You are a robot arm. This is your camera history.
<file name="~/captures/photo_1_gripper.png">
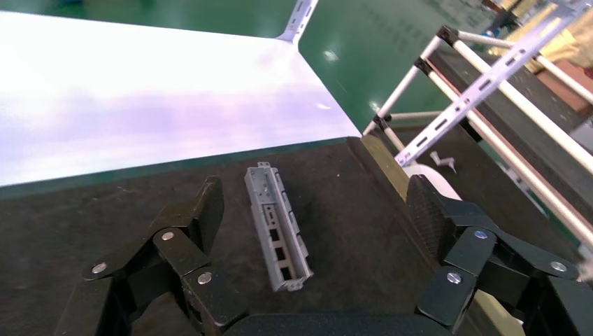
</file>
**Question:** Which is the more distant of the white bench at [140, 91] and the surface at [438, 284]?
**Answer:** white bench at [140, 91]

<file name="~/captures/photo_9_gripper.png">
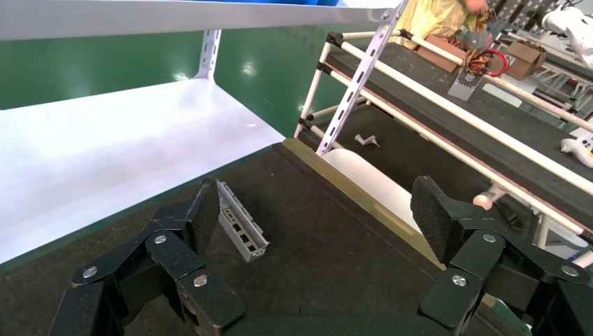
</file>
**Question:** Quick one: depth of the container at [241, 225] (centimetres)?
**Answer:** 42.0

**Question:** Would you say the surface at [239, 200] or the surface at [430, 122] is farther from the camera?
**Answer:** surface at [430, 122]

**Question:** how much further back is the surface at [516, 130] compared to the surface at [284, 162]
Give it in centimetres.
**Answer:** 60.7

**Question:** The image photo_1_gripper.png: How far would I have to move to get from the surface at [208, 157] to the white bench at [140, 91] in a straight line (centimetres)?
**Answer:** 26.1

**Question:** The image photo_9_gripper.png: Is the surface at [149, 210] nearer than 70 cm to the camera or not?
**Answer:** Yes.

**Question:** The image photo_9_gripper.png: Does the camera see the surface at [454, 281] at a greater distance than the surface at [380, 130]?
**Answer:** No.

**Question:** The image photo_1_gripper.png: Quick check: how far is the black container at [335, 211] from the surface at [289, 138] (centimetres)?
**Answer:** 26.3

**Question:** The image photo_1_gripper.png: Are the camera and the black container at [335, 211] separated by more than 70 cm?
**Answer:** No.

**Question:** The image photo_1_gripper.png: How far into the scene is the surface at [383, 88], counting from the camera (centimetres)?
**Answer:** 209.3

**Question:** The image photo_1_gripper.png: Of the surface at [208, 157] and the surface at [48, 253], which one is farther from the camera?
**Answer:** surface at [208, 157]

